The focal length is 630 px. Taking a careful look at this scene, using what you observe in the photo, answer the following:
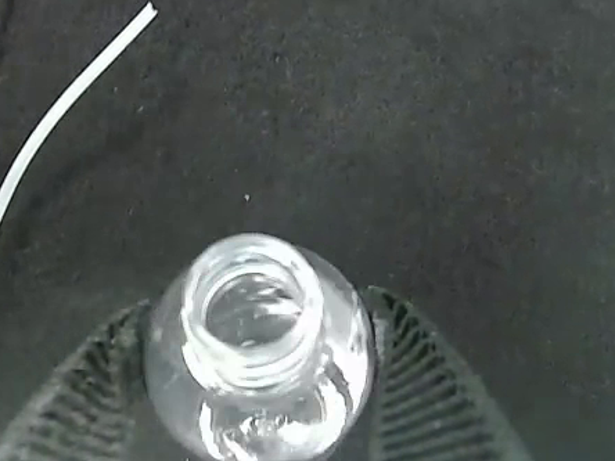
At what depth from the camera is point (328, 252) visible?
0.190m

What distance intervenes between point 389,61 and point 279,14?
37 millimetres

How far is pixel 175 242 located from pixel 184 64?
0.052 m

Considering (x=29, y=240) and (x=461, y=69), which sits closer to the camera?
(x=29, y=240)

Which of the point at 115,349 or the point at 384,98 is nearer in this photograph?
the point at 115,349

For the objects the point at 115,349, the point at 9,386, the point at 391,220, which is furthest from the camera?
the point at 391,220

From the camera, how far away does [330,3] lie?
19.5cm

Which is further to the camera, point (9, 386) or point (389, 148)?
point (389, 148)

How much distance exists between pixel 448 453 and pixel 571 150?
0.149 meters

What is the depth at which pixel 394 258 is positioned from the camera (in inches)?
7.66

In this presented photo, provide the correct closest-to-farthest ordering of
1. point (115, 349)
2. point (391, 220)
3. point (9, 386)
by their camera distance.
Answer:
point (115, 349), point (9, 386), point (391, 220)

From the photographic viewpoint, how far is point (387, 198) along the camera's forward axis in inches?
7.68

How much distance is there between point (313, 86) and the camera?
192 mm

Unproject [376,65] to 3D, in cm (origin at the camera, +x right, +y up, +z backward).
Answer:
(2.1, 5.1, -19.7)

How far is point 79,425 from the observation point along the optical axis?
96 millimetres

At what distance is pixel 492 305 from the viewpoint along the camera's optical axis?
20.1 cm

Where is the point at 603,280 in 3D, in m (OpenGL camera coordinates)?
(0.097, -0.016, -0.210)

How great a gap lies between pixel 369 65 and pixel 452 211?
0.052 meters

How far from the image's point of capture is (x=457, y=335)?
198 millimetres

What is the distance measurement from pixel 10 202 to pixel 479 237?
0.459 ft

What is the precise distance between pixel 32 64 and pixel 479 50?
13.6cm

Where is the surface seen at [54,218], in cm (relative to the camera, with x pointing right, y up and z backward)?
(-7.0, 0.3, -17.2)

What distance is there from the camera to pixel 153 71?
18.1 cm
